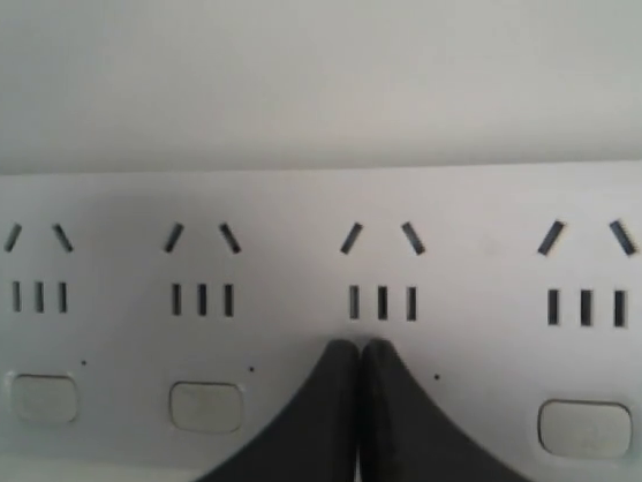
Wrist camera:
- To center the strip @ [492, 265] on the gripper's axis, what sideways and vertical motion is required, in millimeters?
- It's 27 millimeters to the right and 31 millimeters up.
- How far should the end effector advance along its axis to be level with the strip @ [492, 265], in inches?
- That'd be 0.2 inches.
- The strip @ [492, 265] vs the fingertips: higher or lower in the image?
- In the image, the strip @ [492, 265] appears higher than the fingertips.
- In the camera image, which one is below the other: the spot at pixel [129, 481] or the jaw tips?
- The spot at pixel [129, 481] appears below the jaw tips in the camera image.
